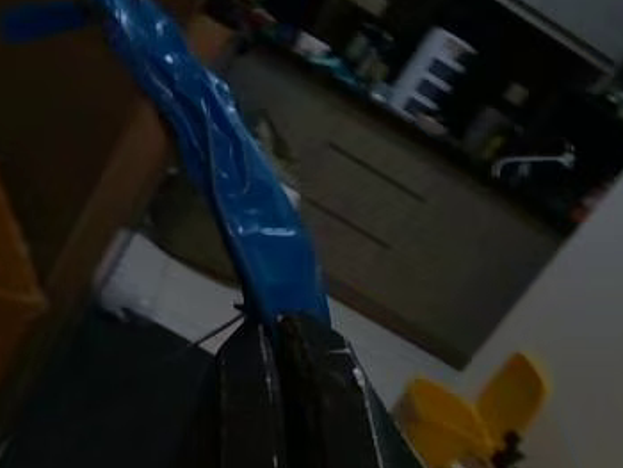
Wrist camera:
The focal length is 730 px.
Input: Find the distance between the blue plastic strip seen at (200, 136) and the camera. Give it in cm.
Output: Roughly 12.3 cm.
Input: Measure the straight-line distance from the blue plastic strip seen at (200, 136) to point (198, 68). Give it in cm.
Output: Roughly 1.5 cm.
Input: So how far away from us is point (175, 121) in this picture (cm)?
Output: Roughly 12.7 cm.
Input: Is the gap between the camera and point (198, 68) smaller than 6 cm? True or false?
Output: False.
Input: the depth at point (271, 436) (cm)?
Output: Roughly 7.6 cm.
